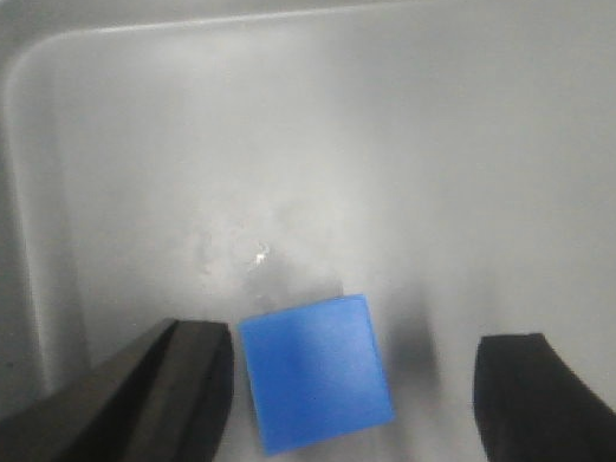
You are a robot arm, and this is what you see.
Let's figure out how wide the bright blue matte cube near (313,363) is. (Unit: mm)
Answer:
Something like 35 mm.
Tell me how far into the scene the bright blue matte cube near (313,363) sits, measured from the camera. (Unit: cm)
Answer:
The depth is 15.6 cm.
